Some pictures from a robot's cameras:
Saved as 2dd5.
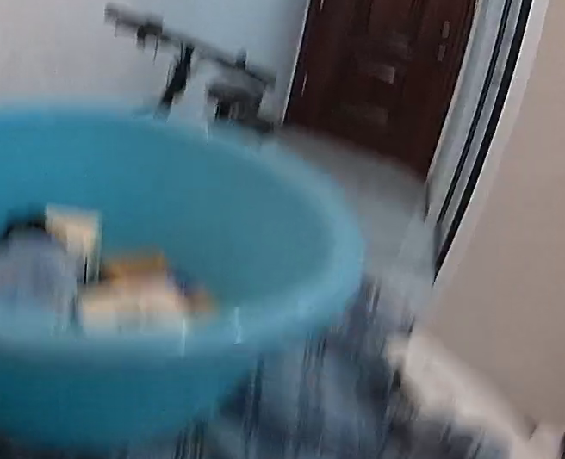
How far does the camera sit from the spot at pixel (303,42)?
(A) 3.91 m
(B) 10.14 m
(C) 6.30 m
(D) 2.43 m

A

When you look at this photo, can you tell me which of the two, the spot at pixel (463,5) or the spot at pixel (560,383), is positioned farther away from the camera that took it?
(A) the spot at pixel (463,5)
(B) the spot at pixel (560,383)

A

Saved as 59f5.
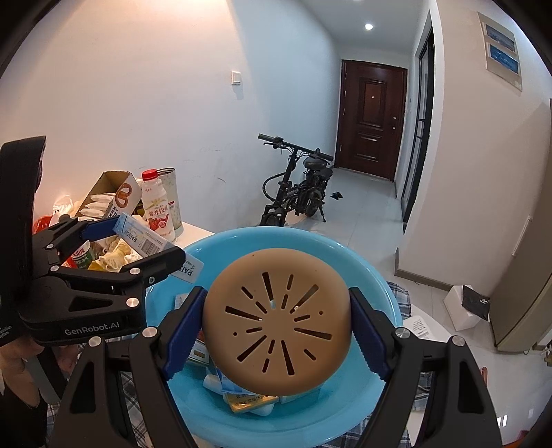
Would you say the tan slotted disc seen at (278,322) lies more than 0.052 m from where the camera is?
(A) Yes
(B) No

A

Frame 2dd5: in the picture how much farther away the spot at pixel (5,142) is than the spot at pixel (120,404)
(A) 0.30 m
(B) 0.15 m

B

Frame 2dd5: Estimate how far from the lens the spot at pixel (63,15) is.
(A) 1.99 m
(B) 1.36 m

B

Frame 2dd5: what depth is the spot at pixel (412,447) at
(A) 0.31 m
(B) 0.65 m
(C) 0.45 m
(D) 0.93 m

A

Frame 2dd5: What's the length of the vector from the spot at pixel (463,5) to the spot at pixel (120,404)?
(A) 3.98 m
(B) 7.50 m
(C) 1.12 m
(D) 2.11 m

A

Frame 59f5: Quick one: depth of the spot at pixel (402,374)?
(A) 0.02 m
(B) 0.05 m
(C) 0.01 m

B

